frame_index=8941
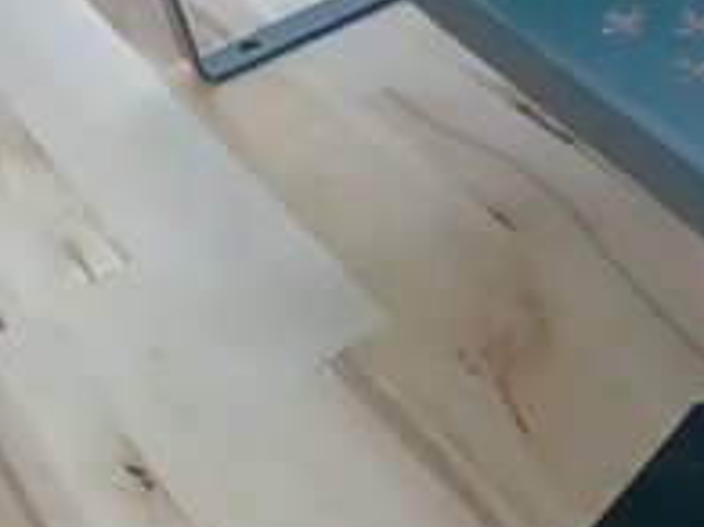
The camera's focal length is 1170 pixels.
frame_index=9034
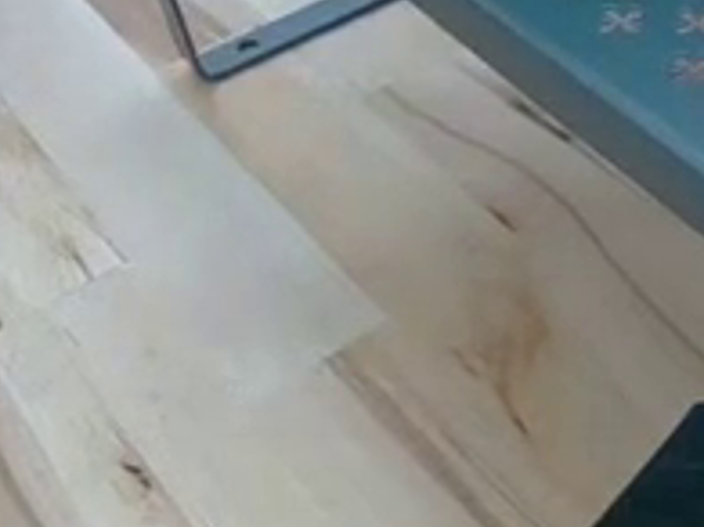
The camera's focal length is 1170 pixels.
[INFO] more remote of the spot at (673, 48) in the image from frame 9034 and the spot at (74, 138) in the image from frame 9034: The spot at (74, 138) in the image from frame 9034
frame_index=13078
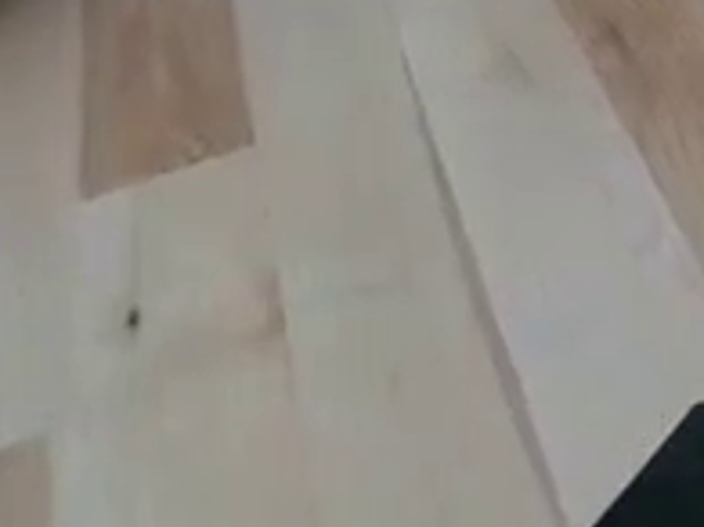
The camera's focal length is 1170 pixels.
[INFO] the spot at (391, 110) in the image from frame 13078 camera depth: 309 mm
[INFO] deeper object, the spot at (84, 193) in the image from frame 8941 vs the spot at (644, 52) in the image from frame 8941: The spot at (84, 193) in the image from frame 8941
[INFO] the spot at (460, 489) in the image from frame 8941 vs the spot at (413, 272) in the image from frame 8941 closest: The spot at (460, 489) in the image from frame 8941
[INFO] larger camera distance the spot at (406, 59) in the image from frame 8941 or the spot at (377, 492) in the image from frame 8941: The spot at (406, 59) in the image from frame 8941
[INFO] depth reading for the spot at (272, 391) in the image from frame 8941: 315 mm
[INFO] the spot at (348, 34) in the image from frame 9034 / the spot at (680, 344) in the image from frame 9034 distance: 181 mm
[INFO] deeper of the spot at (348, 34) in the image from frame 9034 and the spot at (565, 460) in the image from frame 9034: The spot at (348, 34) in the image from frame 9034
